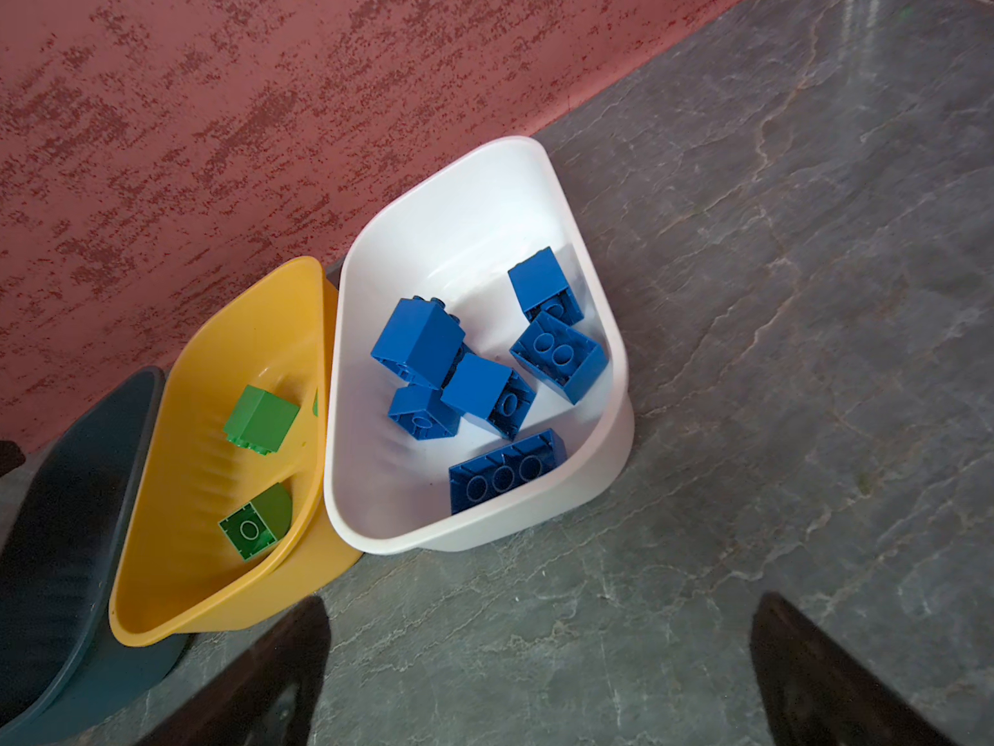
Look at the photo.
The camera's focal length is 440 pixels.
Nudge the green block at (256,527) a little rightward in the picture: are the side-lying blue brick at (556,353) and the green block at (256,527) then closer together or further apart? Format: JSON
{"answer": "closer together"}
When a scanner sweeps this picture from top to bottom, does it reach the side-lying blue brick at (556,353) later than the green block at (256,527)? Format: JSON
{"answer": "no"}
With sorted(objs, key=lambda o: -o.x), would the yellow tub at (187,587) appear before or after a detection at the image's centre column? Format: JSON
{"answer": "after"}
Trimming the picture from its left side, which would disappear sooner: the side-lying blue brick at (556,353) or the green block at (256,527)? Format: JSON
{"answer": "the green block"}
Is the yellow tub at (187,587) most distant from the right or left edge of the photo? Format: JSON
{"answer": "right"}
